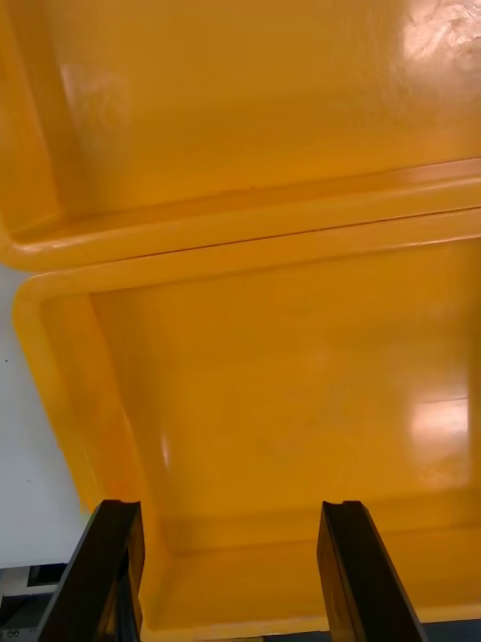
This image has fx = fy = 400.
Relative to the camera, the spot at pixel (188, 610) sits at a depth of 31.6cm.
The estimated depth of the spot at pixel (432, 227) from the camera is 19.3cm.
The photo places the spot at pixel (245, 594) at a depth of 32.6cm.
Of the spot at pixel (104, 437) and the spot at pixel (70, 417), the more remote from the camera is the spot at pixel (104, 437).
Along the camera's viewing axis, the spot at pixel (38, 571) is 37.9cm out.
